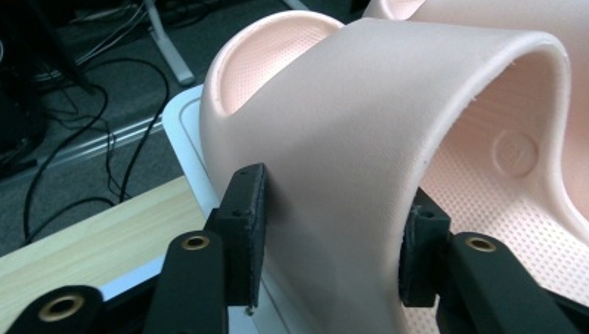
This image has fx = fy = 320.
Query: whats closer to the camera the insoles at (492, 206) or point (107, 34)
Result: It looks like the insoles at (492, 206) is nearer.
